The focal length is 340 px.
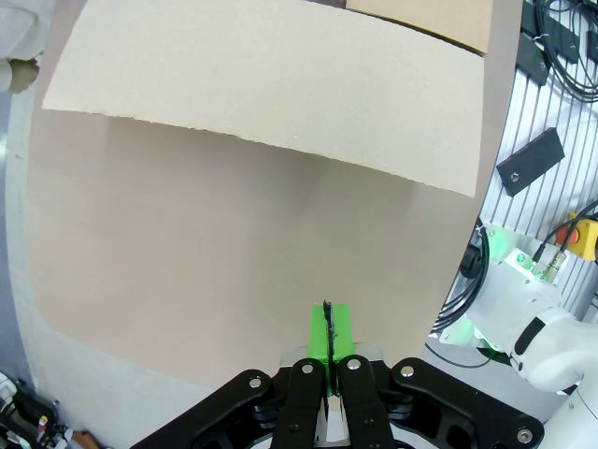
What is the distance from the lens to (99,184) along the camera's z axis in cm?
36.7

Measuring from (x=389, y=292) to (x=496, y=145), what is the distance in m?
0.222

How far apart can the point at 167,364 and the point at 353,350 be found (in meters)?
0.416

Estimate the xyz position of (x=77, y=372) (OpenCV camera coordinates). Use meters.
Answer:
(-1.260, 0.831, 1.535)

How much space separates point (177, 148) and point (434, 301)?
36.2 cm

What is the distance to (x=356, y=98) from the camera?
0.215 m

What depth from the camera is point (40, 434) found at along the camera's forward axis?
4.936ft

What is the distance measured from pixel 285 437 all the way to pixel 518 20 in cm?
47.0

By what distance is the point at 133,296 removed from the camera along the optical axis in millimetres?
411

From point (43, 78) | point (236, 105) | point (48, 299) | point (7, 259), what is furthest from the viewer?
point (7, 259)

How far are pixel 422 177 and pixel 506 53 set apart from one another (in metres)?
0.260

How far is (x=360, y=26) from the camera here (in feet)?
0.713

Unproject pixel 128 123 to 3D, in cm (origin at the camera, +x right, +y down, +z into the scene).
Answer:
(-19.4, -12.0, 34.6)

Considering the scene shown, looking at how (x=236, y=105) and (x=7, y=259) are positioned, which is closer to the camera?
(x=236, y=105)

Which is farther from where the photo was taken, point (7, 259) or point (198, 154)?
point (7, 259)

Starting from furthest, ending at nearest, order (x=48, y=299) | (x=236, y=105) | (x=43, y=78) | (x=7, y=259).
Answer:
1. (x=7, y=259)
2. (x=48, y=299)
3. (x=43, y=78)
4. (x=236, y=105)

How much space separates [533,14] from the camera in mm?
400

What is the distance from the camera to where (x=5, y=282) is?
1.412 m

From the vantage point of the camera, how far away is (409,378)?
0.096 meters

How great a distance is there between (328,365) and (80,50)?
28.0 centimetres

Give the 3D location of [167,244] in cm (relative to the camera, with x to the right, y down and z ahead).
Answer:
(-15.4, 2.0, 38.8)

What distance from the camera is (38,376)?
1597 millimetres

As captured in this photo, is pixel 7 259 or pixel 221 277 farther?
pixel 7 259
